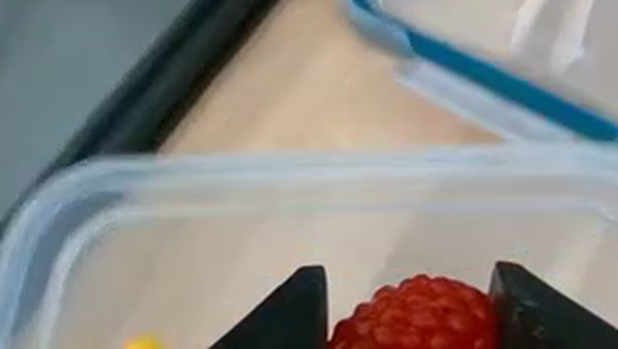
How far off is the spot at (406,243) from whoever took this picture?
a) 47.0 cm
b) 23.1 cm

b)

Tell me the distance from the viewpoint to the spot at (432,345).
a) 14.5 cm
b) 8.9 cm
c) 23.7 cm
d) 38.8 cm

b)

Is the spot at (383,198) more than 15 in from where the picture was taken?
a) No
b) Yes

a)

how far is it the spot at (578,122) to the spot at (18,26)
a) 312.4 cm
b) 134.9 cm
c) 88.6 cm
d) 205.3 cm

b)

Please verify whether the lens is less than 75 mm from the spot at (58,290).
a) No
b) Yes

a)

